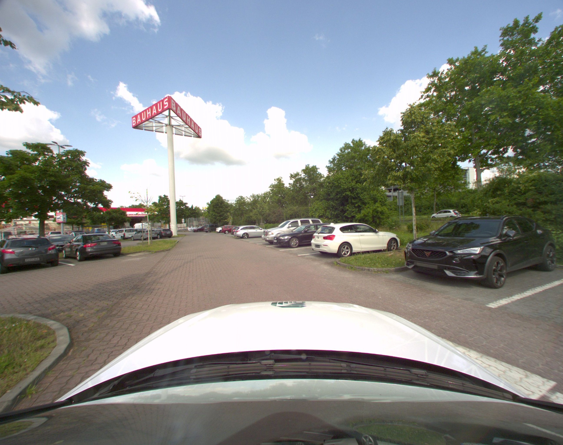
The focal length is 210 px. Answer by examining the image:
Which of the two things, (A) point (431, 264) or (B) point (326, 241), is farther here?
(B) point (326, 241)

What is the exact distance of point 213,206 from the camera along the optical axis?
5902 cm

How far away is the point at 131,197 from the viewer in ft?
51.5

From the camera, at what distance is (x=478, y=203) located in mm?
11834

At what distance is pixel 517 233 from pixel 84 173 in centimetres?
2099

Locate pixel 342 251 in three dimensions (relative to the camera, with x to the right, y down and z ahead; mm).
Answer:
(2321, 1237, 8618)

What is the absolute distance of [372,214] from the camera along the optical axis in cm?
1862

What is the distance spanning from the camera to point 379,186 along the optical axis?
8772 millimetres

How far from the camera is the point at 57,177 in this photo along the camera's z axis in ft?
38.7

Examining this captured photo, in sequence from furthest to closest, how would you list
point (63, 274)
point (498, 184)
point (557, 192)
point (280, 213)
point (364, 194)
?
point (280, 213), point (364, 194), point (498, 184), point (557, 192), point (63, 274)

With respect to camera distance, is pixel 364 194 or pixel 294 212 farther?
pixel 294 212

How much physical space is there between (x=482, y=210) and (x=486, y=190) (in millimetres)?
1131

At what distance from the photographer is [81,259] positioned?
11044 millimetres

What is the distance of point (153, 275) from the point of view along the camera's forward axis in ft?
22.8

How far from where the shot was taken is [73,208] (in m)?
13.0

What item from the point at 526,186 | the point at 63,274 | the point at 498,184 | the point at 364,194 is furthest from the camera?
the point at 364,194

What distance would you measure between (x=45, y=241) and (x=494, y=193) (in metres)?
23.0

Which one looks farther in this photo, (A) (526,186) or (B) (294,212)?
(B) (294,212)

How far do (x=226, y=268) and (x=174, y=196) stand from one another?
33189mm

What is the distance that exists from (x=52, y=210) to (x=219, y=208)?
4587cm

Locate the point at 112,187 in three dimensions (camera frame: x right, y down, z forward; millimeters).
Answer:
(-12644, -2440, 15380)

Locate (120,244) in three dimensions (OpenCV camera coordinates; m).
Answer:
(-9.45, 1.29, 12.05)

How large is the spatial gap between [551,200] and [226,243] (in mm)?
19107
